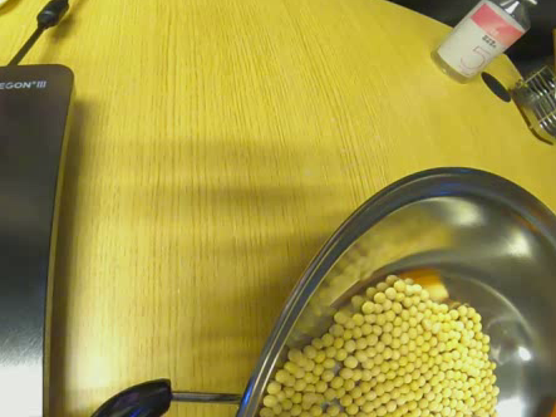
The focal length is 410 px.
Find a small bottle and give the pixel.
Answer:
(480,35)

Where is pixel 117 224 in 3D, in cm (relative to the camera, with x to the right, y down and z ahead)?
(-9.0, 0.9, 21.4)

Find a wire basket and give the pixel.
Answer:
(555,102)

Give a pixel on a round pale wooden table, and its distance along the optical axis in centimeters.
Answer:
(171,166), 24.5 centimeters

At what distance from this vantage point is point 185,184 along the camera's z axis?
243mm

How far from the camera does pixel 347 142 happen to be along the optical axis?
0.314 m

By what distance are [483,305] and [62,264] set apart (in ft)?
0.853

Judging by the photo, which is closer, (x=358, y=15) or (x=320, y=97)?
(x=320, y=97)

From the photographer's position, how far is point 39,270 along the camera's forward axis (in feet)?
0.485

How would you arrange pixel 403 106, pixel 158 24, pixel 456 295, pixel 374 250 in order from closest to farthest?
pixel 374 250
pixel 456 295
pixel 158 24
pixel 403 106

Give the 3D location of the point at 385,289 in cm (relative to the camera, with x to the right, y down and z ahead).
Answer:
(6.2, 4.8, 21.5)

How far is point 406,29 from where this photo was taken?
0.466 metres

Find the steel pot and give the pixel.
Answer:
(525, 255)

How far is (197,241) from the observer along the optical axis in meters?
0.228

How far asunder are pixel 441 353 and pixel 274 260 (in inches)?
4.89

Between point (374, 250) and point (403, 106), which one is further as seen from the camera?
point (403, 106)

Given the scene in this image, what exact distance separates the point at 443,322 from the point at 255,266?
124mm

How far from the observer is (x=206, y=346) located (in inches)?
8.04

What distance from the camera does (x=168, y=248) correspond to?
0.219 m

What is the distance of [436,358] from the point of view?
0.216 meters

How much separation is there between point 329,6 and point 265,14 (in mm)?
104

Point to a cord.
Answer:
[60, 1]
